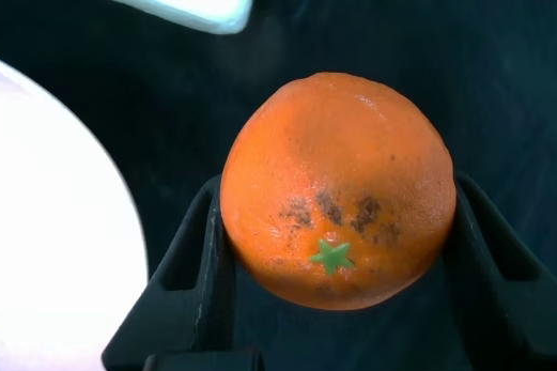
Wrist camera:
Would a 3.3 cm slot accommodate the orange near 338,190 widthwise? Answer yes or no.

no

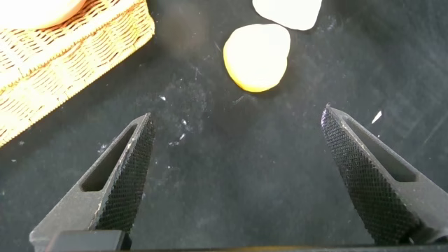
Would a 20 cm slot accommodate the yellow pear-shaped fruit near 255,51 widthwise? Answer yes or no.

yes

